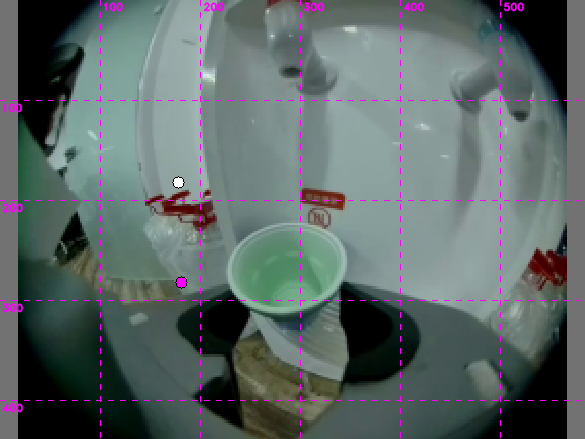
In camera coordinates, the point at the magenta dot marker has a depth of 0.28 m.
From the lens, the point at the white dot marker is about 0.53 m away.
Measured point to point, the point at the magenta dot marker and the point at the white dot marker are 0.52 m apart.
